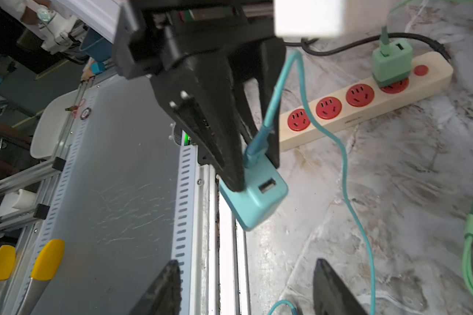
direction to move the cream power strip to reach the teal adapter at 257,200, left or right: left
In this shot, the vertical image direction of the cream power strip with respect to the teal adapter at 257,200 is up.
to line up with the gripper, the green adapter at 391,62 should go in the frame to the left.
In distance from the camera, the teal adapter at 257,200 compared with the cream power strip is closer.
